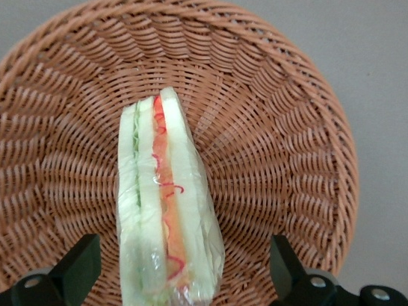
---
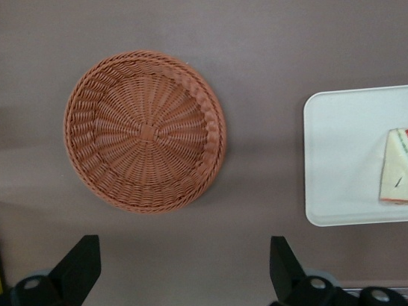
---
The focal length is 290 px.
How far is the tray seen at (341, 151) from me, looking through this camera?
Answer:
547 millimeters
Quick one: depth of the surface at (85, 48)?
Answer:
540 millimeters
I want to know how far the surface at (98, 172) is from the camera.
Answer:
562 millimeters
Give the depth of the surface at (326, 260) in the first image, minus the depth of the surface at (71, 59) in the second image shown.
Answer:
-330 millimeters
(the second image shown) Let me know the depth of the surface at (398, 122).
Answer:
528 millimeters
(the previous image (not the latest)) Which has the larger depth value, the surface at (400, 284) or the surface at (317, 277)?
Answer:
the surface at (400, 284)
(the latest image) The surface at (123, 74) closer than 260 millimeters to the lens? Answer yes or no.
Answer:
no
